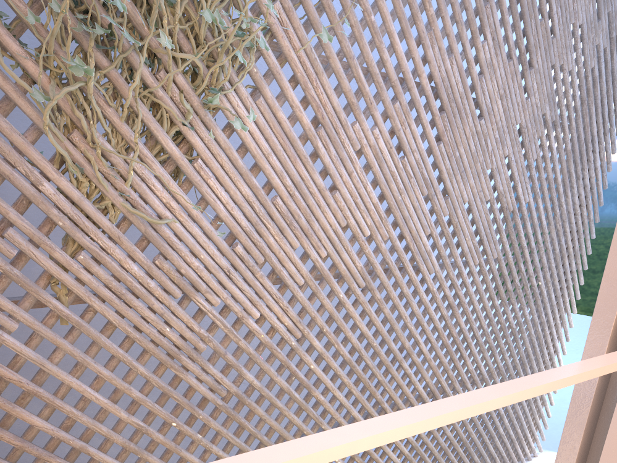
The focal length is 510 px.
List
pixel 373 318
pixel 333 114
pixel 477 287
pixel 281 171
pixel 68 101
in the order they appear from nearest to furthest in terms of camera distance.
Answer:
pixel 68 101
pixel 281 171
pixel 333 114
pixel 373 318
pixel 477 287

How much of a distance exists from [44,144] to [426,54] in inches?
71.9

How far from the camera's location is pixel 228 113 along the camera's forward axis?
6.19 ft

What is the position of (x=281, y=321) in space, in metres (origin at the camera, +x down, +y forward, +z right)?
(0.34, 2.08, -0.11)

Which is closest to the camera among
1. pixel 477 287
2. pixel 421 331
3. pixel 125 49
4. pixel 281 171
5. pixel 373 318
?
pixel 125 49

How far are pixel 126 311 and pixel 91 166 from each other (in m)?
0.41

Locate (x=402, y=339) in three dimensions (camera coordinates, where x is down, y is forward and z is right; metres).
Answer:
(0.52, 2.62, 0.49)

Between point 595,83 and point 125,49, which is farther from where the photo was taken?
point 595,83

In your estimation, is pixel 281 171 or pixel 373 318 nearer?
pixel 281 171

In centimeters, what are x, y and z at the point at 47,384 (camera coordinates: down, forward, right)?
(81, 277, -148)

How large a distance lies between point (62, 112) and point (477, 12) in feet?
6.42

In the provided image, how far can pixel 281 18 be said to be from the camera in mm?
2019

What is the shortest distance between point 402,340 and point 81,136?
67.2 inches

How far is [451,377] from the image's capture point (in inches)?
118

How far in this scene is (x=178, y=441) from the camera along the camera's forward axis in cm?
182

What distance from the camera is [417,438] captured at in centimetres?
294

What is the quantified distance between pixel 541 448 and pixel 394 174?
10.3 ft

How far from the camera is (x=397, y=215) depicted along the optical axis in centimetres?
250

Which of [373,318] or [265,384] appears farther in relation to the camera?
[265,384]

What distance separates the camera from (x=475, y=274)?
119 inches

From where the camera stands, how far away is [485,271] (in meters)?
3.09

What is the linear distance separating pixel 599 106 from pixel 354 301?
2322 mm

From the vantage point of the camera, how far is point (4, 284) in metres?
1.46
